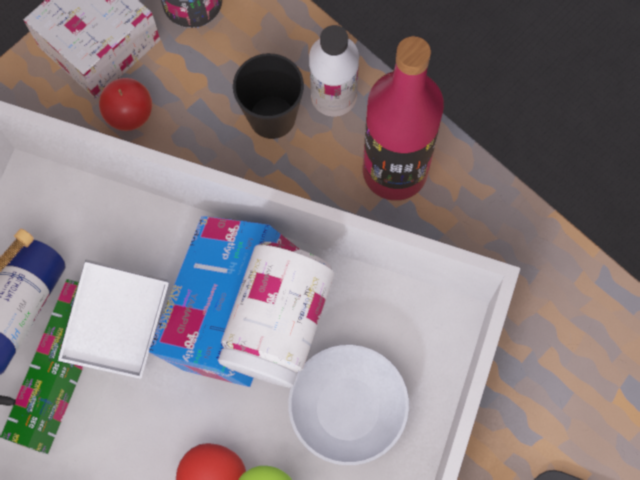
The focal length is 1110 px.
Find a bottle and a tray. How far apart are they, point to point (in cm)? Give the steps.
Bottle: pixel (334, 72), depth ≈ 119.9 cm
Tray: pixel (113, 319), depth ≈ 117.2 cm
Offset in the image plane ≈ 35.3 cm
Depth offset = 119.9 - 117.2 = 2.7 cm
Straight-line distance = sqrt(offset in the image plane^2 + depth offset^2) = sqrt(35.3^2 + 2.7^2) = 35.4 cm
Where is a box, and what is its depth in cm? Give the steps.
Pixel: (45, 384)
Opposite edges: (33, 357), (79, 376)
Apparent size = sqrt((79 - 33)^2 + (376 - 357)^2) = 50 px
True size ≈ 5.4 cm
Distance from the camera = focal length * true size / apparent size = 1110 * 5.4 / 50 = 119.9 cm
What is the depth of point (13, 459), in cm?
118.8
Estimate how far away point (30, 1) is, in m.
2.230
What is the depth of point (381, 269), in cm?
124.5
